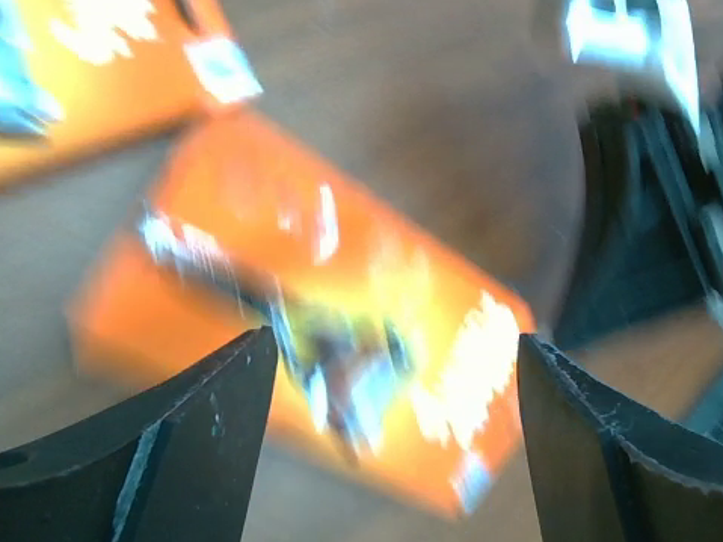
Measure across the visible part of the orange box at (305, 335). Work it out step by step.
Real span ≈ 20.2 cm
Opposite edges: (134, 216), (498, 469)
Apparent span = √((498 - 134)² + (469 - 216)²) = 443 px
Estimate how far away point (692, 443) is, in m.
0.080
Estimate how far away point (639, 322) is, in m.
0.284
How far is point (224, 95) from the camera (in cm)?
23.8
